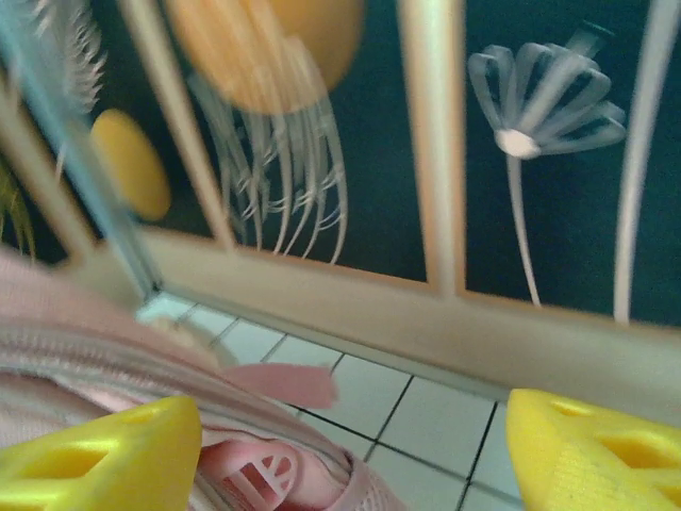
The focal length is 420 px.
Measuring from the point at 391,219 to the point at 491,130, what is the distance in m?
0.143

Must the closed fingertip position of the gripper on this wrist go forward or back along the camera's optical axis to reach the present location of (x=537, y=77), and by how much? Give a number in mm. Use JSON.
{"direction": "forward", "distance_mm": 219}

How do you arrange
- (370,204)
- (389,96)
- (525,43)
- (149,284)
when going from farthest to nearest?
(149,284) > (370,204) > (389,96) > (525,43)

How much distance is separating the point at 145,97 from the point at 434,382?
526mm

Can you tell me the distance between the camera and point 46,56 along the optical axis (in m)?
0.617

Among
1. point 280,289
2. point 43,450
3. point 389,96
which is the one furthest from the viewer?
point 280,289

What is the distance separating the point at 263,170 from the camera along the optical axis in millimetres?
519

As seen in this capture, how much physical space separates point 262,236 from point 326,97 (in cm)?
23.7

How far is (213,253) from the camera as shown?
0.680m

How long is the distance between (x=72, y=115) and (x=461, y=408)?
71.2 cm

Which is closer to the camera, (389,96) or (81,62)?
(389,96)

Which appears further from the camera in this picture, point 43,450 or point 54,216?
point 54,216

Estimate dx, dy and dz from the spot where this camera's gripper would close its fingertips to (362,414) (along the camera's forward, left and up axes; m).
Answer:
(0.385, -0.023, -0.142)

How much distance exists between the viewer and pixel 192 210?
25.45 inches

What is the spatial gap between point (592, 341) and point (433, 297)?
16.2 centimetres

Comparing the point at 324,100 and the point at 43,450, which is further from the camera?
the point at 324,100

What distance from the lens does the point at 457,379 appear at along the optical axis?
19.52 inches

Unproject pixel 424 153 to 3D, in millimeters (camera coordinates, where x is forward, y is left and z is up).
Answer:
(394, -79, 99)

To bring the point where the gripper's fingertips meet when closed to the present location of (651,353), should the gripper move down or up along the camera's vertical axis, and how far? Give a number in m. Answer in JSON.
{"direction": "down", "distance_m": 0.051}

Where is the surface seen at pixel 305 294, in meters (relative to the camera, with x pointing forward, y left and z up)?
(0.603, 0.049, -0.049)

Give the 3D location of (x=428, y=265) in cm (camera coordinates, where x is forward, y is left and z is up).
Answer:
(46.3, -9.7, -0.6)

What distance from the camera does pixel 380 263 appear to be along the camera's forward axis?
498 millimetres

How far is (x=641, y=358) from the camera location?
38.6 centimetres

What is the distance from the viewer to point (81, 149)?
0.683 meters

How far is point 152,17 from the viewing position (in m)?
0.477

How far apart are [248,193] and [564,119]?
0.378 m

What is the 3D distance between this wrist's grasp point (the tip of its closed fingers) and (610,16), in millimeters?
316
